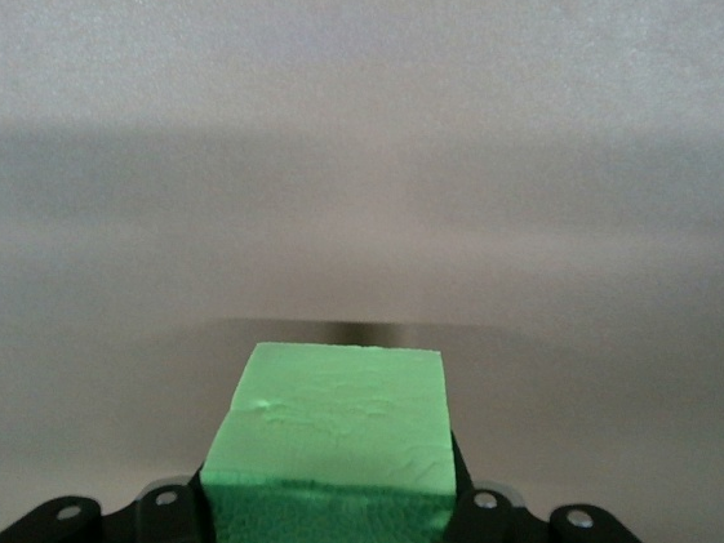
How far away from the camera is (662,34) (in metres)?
0.16

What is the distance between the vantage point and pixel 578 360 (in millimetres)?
196

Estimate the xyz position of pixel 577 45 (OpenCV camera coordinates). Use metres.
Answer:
(0.070, -0.073, 0.160)

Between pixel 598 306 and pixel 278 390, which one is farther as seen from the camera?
pixel 598 306

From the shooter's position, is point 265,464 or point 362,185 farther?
point 362,185

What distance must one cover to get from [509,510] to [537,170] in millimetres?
113

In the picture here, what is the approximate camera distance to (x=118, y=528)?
0.11 meters

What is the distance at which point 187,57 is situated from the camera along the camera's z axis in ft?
0.55

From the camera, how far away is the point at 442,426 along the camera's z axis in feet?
0.44

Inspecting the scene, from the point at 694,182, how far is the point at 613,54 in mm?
54

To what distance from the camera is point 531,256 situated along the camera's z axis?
184 mm

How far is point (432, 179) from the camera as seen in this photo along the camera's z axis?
17.6 centimetres

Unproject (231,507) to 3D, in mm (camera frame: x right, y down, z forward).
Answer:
(-31, 56, 118)

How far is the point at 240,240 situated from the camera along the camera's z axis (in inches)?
7.36

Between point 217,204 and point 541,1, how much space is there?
0.13 meters

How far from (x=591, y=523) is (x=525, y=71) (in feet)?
0.44

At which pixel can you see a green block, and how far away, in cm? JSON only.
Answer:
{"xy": [334, 461], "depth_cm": 12.3}

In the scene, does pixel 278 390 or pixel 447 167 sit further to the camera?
pixel 447 167
